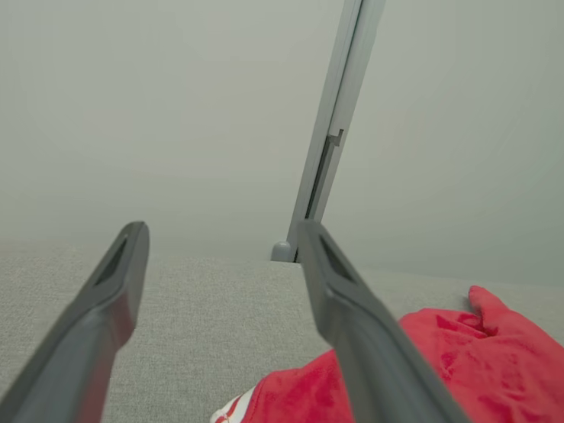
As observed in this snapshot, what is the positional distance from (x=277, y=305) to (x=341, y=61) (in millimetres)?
507

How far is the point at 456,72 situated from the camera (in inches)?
30.04

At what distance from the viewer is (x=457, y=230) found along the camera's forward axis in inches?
35.90

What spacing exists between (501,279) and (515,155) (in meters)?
0.320

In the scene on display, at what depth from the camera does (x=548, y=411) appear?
29.4 cm

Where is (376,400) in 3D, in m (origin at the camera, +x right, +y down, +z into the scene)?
(0.015, 0.031, 0.064)

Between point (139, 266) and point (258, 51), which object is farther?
point (258, 51)

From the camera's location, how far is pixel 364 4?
0.685 m

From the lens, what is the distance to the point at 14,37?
1.900 feet

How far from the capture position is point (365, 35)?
2.305ft

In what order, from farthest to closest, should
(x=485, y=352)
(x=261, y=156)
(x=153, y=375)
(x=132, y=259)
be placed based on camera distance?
(x=261, y=156) → (x=485, y=352) → (x=153, y=375) → (x=132, y=259)

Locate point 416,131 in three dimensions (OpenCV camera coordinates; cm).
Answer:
(27.1, -16.3, 79.7)

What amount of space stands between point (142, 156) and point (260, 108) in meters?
0.250

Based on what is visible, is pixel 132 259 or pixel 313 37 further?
pixel 313 37

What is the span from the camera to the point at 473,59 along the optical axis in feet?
2.489

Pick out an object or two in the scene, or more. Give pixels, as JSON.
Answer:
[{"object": "red cloth", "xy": [453, 388]}]

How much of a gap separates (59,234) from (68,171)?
0.450ft

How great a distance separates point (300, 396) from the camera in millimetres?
261
